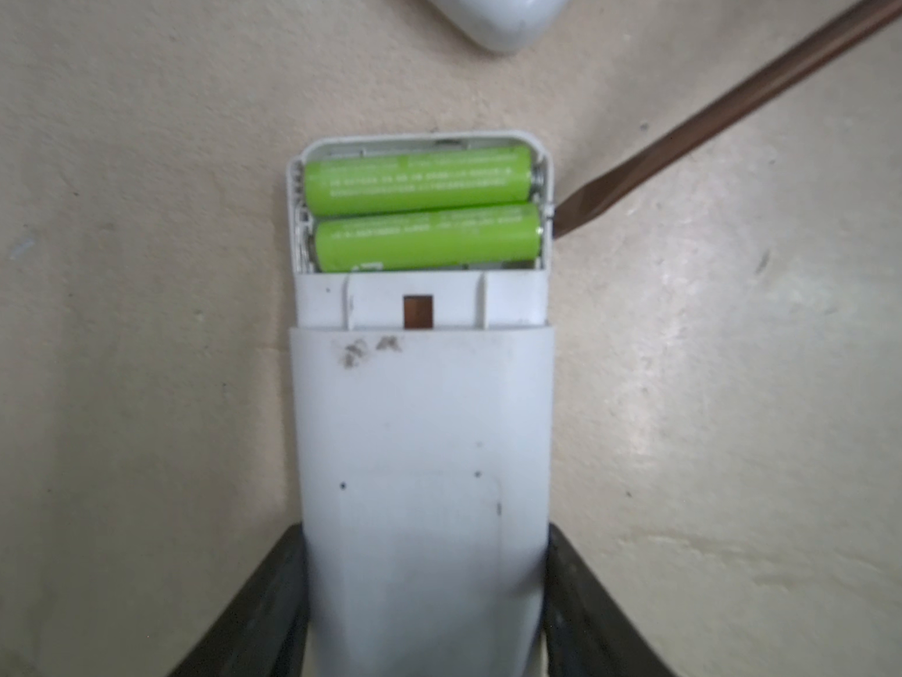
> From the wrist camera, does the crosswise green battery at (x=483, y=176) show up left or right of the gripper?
Right.
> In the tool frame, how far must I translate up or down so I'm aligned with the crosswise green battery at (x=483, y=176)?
Up 3.1 inches.
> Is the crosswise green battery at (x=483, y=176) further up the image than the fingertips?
Yes.
